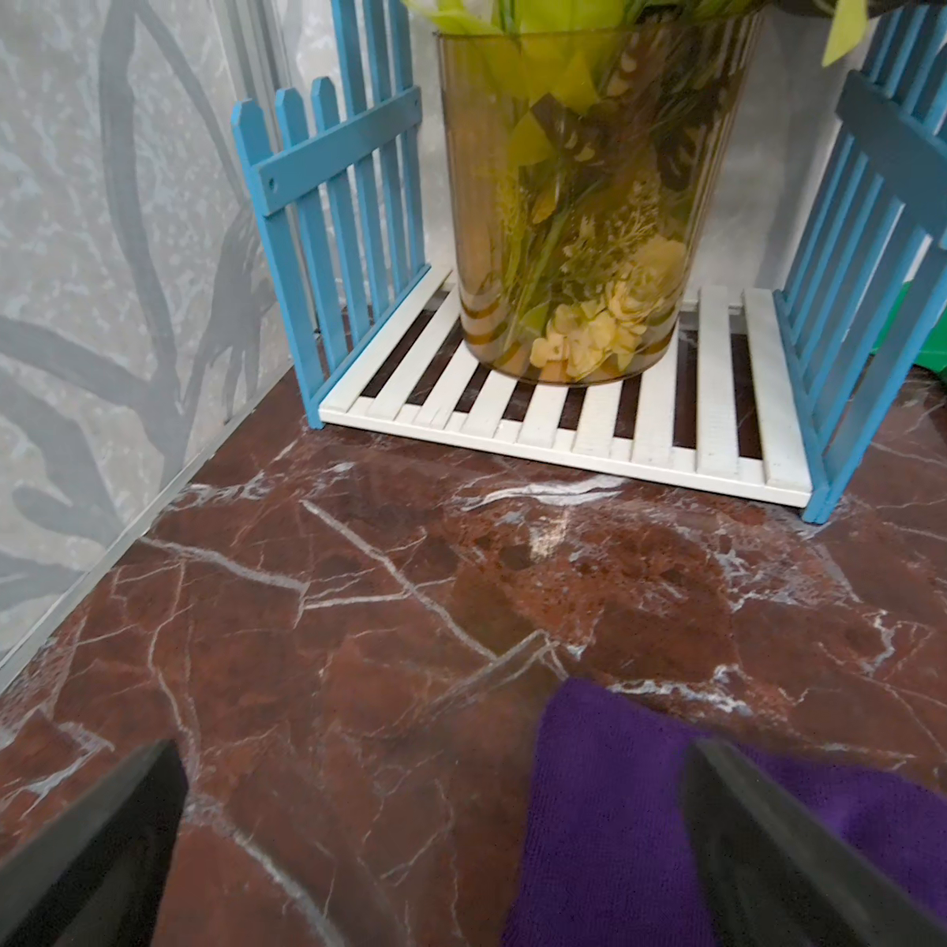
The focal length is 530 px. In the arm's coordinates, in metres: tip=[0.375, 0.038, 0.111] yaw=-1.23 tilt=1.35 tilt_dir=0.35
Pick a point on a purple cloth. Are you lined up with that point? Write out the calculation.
Purple cloth: pixel (608, 862)
Where the gripper would land if it went straight down: (454, 930)
Gap right in the image: about 0.048 m
Gap up in the image: about 0.013 m
Image right, in the arm's axes = (cos(yaw), sin(yaw)) = (cos(-1.23), sin(-1.23)) = (0.334, -0.942)
Image up, in the arm's axes = (-sin(yaw), cos(yaw)) = (0.942, 0.334)
Move = gap right * image right + gap up * image up = 0.048 * (0.334, -0.942) + 0.013 * (0.942, 0.334) = (0.028, -0.041) m
Target = tip + move = (0.375, 0.038) + (0.028, -0.041) = (0.403, -0.003) m
Length of the move = sqrt(0.028^2 + (-0.041)^2) = 0.050 m
Lined up (within 0.02 m)? 0.050 >= 0.02, so no
